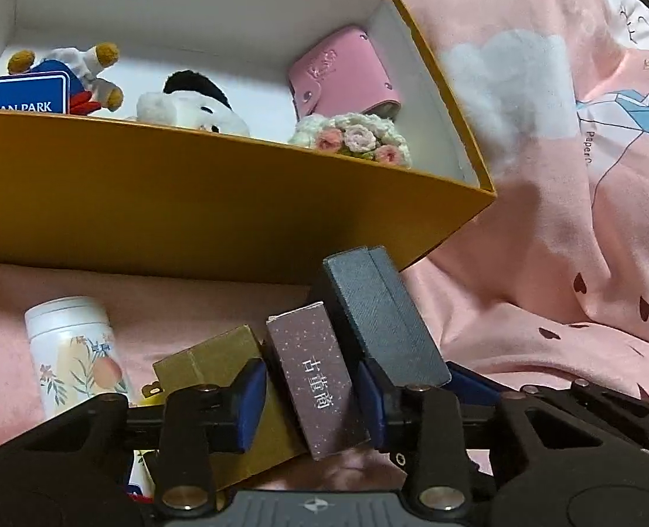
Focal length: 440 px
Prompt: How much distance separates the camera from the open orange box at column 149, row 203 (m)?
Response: 0.167

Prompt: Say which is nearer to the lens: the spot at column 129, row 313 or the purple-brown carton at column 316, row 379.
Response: purple-brown carton at column 316, row 379

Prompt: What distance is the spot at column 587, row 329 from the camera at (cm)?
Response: 21.0

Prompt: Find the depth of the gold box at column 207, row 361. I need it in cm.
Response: 15.2

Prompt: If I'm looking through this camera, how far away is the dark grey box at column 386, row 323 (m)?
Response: 0.176

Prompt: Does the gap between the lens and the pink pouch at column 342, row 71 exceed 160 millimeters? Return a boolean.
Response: True

